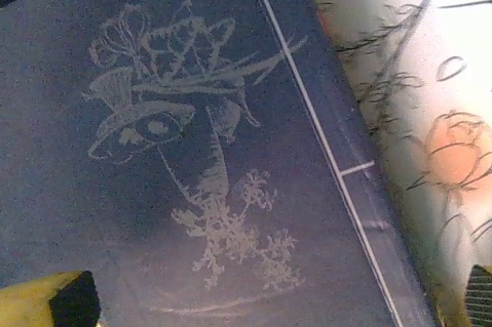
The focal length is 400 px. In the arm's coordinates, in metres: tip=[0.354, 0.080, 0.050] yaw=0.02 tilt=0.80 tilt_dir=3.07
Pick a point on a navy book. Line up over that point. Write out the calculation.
Navy book: at (156, 134)
Spot straight below the gripper: (308, 268)
Gap right in the picture ≈ -0.037 m
Gap up in the picture ≈ 0.031 m
Picture right, in the arm's axes = (cos(yaw), sin(yaw)) = (cos(0.02), sin(0.02)) = (1.000, 0.020)
Picture up, in the arm's axes = (-sin(yaw), cos(yaw)) = (-0.020, 1.000)
Move = gap right × picture right + gap up × picture up = -0.037 × (1.000, 0.020) + 0.031 × (-0.020, 1.000) = (-0.038, 0.030) m
Goal = tip + move = (0.354, 0.080) + (-0.038, 0.030) = (0.316, 0.110) m
Distance to move = √((-0.038)² + 0.030²) = 0.048 m
Lined up already (within 0.02 m)? 0.048 ≥ 0.02, so no
